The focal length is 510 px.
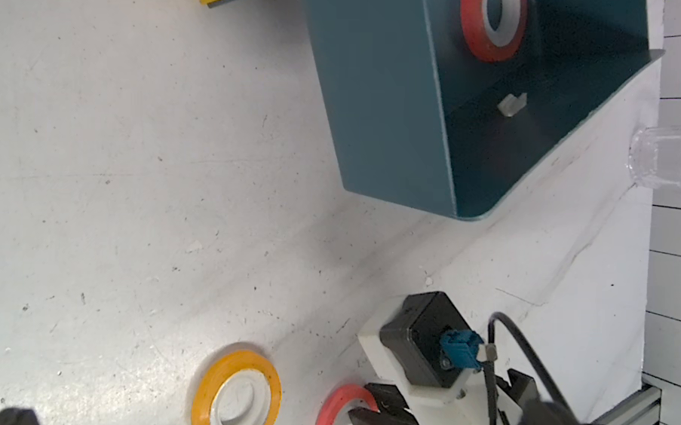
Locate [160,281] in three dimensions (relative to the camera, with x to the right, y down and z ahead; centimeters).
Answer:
(-9.3, 3.3, 25.6)

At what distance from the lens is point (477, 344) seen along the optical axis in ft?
0.948

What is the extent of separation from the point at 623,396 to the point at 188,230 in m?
0.710

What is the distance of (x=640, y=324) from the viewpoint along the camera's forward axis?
0.801 m

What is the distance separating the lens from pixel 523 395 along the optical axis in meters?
0.294

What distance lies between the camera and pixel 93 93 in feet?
0.702

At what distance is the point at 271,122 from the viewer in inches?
11.47

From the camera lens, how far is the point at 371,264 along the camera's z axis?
1.233ft

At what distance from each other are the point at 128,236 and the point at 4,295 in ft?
0.191

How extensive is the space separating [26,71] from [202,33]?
0.294 feet

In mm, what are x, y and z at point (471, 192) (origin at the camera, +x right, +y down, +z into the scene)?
(49, -9, 209)

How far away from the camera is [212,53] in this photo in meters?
0.255

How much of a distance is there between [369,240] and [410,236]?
46 mm

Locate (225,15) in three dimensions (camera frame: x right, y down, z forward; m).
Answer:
(-0.062, -0.100, 0.258)

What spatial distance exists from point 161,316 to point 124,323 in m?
0.020

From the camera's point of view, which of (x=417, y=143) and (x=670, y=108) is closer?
(x=417, y=143)

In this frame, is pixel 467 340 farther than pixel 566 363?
No

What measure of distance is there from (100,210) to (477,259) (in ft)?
1.116

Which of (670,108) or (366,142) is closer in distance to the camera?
(366,142)

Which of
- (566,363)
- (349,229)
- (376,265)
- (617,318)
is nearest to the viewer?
(349,229)

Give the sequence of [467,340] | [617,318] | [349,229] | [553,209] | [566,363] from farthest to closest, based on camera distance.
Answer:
[617,318], [566,363], [553,209], [349,229], [467,340]

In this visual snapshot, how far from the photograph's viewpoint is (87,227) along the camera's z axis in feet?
0.733

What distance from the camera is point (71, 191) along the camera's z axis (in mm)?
215
